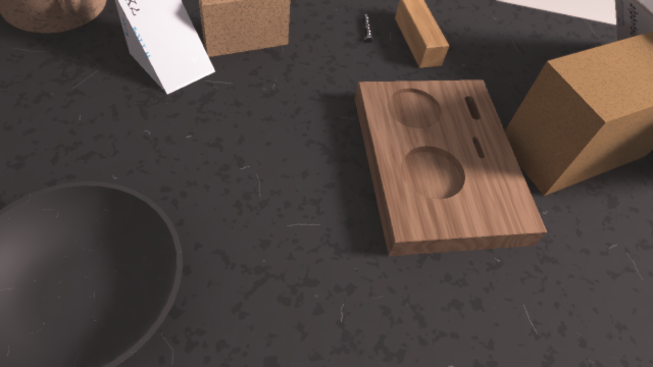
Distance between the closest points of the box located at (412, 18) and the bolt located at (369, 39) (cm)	2.5
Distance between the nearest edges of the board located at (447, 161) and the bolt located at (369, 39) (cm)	6.3
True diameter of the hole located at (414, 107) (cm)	3.9
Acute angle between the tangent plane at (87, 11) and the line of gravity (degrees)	4
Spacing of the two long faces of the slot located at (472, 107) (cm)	0.7
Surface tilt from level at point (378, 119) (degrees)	0
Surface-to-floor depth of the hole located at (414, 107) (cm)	0.4
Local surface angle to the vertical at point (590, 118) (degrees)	0
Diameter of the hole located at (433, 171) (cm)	4.3
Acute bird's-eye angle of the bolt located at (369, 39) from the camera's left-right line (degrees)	87
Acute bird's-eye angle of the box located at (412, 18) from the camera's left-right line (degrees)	76
